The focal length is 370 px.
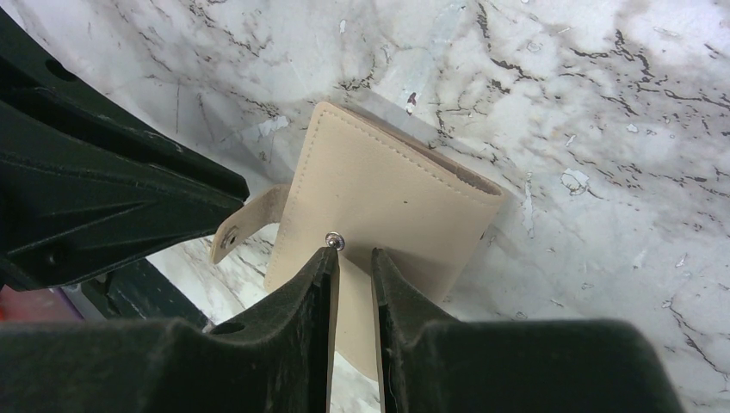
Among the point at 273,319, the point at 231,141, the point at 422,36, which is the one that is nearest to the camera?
the point at 273,319

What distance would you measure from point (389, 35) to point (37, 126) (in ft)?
0.387

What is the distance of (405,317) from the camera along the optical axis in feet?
0.260

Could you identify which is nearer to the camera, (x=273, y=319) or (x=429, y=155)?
(x=273, y=319)

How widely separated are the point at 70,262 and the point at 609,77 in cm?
20.0

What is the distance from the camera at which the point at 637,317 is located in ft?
0.404

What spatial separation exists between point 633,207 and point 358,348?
0.398 ft

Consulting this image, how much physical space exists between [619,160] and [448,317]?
77mm

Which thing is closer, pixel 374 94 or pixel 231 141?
pixel 374 94

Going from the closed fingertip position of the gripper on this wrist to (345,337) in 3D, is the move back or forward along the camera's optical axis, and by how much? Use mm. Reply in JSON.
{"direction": "forward", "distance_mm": 23}

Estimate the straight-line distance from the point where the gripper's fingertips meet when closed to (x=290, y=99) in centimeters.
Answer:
7.5

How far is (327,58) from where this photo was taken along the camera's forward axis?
149 mm

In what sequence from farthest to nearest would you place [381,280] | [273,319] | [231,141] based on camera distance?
1. [231,141]
2. [381,280]
3. [273,319]

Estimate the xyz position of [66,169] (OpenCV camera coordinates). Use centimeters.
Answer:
(-9.4, -1.2, 11.6)

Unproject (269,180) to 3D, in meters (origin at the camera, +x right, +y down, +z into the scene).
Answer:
(-0.049, -0.014, 0.189)

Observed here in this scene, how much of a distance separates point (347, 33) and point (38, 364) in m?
0.137

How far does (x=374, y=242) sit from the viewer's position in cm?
14.7

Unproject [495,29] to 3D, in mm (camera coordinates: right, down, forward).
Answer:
(40, -56, 116)

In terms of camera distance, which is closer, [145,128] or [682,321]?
[682,321]

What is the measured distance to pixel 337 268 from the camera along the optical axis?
0.471 ft

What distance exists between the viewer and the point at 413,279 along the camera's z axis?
0.143 m

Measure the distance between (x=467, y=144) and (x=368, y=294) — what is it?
0.073 metres

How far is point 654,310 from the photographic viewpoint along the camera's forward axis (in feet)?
0.393

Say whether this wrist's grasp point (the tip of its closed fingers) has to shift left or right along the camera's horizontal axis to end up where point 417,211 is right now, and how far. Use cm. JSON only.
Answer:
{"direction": "right", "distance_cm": 2.3}

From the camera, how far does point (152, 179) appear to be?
5.34 inches

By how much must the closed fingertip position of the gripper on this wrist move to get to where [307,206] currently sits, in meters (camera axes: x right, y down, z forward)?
(-0.020, -0.020, 0.009)

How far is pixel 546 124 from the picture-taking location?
0.387 feet
